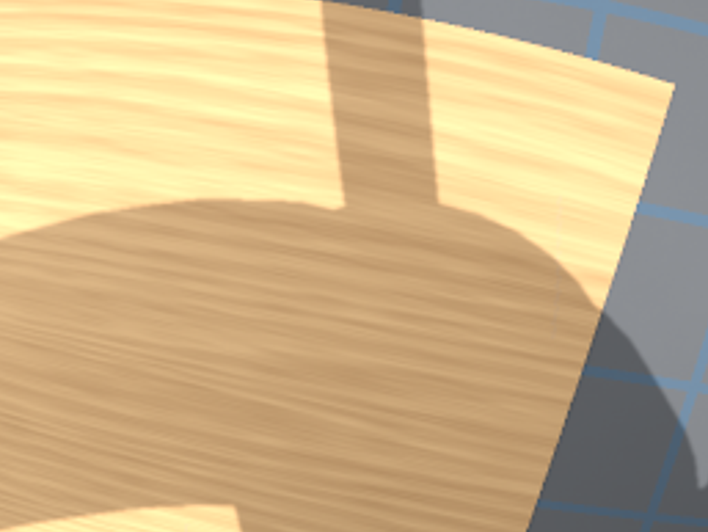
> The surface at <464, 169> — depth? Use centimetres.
about 11.1 cm
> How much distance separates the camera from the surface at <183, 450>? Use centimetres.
about 14.0 cm
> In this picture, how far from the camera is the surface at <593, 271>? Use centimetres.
about 11.3 cm
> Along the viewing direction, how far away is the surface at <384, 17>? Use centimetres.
about 10.6 cm
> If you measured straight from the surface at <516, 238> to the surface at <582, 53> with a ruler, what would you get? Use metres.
about 0.031 m
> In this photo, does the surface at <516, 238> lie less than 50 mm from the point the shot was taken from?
no
